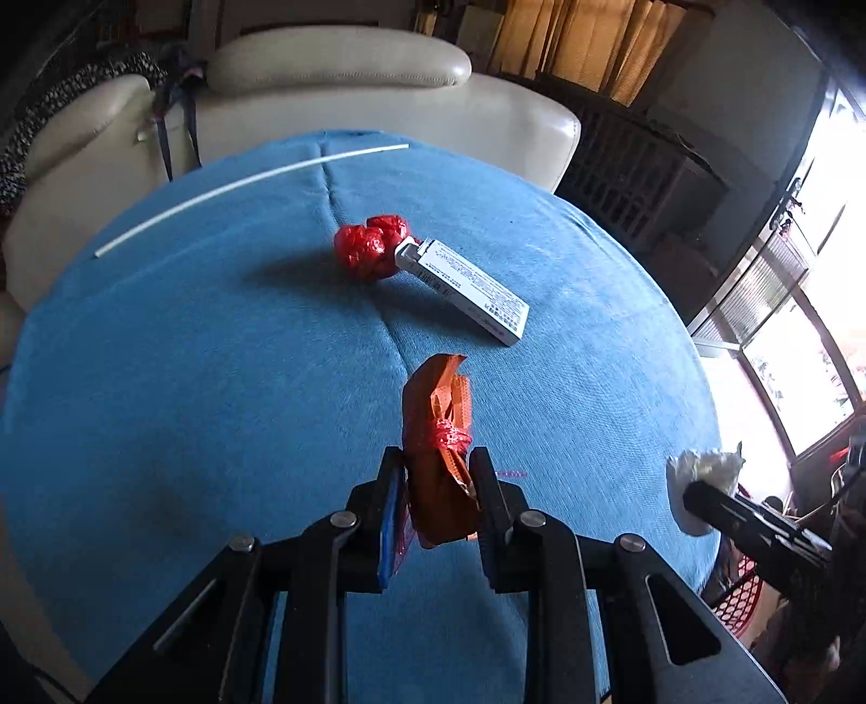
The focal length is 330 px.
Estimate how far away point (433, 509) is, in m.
0.103
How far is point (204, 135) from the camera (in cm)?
39.8
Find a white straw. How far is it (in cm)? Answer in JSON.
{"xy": [332, 157], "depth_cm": 44.7}
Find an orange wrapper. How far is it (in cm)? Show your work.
Pixel: (437, 402)
Endpoints: (404, 453), (467, 448)
Span in the image = √((467 - 404)² + (453 - 448)²) = 63 px
Real span ≈ 2.2 cm
Depth = focal length × real span / span in the image = 330 × 2.2 / 63 = 11.5 cm
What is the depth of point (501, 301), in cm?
26.9
